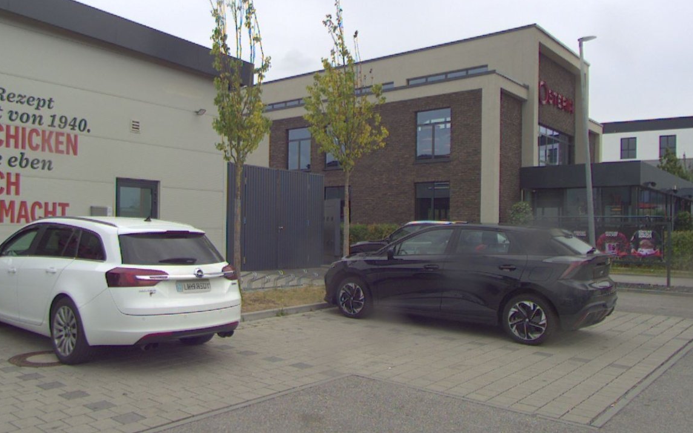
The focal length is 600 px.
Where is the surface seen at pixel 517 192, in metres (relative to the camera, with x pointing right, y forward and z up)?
(7.09, 26.64, 0.97)

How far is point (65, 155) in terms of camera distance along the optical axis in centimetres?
1253

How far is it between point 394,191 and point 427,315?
55.0ft

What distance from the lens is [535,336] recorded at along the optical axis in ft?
25.8

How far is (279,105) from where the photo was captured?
98.3ft

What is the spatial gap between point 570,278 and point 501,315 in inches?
37.3

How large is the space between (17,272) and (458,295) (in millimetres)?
5662

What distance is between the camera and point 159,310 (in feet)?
18.0

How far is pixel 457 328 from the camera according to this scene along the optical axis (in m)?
8.58

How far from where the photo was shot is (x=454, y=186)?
24.6 metres

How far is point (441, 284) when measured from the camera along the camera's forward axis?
8.62 metres

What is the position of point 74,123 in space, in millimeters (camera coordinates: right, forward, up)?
(-6159, 12807, 2025)

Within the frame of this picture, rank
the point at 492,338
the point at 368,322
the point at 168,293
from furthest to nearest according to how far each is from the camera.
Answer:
the point at 368,322 → the point at 492,338 → the point at 168,293

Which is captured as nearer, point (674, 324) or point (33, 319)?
point (33, 319)

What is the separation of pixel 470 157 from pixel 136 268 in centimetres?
2008

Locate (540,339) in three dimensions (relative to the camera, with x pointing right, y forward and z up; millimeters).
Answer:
(2412, 7979, -1502)

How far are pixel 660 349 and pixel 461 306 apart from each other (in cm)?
229

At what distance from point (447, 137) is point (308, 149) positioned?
713 centimetres

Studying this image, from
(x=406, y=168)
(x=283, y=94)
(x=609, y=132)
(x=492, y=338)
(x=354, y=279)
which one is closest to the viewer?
(x=492, y=338)

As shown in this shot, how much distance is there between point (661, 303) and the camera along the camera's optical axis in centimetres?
1199

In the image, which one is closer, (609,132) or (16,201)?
(16,201)

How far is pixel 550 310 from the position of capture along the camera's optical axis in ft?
26.1

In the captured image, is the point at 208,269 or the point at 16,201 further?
the point at 16,201
